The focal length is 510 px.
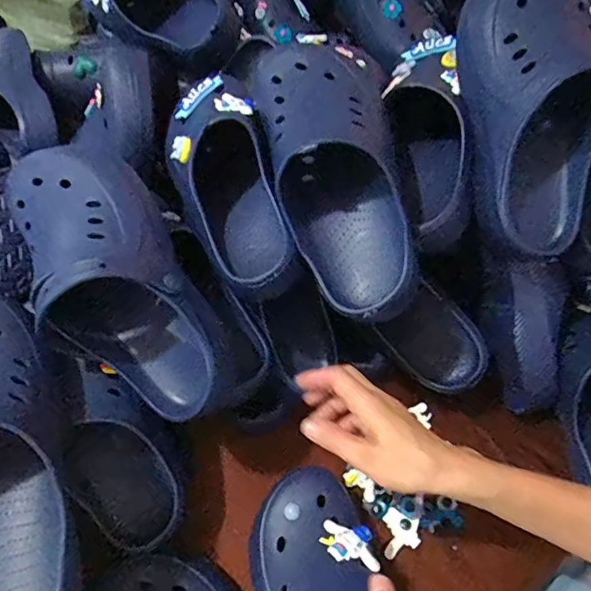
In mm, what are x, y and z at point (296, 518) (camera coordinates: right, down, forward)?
(1, 207, 477)

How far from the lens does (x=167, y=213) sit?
57.2 centimetres

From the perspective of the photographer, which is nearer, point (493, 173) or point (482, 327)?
point (493, 173)

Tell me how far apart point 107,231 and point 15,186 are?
0.143 metres

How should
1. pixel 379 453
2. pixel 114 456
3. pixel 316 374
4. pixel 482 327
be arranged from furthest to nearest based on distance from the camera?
pixel 482 327
pixel 114 456
pixel 316 374
pixel 379 453

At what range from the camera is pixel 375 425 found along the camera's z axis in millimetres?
396

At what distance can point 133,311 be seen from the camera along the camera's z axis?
1.606ft

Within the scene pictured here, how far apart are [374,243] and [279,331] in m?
0.171

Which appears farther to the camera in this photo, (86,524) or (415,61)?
(415,61)

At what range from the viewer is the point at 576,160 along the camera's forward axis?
0.495 m

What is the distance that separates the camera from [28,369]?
0.416 metres

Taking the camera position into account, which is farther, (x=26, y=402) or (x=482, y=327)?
(x=482, y=327)

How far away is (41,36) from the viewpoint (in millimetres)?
1381

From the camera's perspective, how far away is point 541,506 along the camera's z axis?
1.222ft

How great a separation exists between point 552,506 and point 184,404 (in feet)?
0.998

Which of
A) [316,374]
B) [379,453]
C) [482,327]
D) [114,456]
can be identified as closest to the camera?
[379,453]

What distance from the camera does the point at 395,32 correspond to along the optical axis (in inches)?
28.45

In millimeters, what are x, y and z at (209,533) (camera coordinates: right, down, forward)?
(-87, 241, 521)

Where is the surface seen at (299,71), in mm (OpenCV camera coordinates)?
(4, -219, 503)

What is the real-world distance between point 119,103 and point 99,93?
4.3 centimetres

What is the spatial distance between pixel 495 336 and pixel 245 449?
0.302 metres

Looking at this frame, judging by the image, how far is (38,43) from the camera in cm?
139.2

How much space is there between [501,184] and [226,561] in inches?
17.82
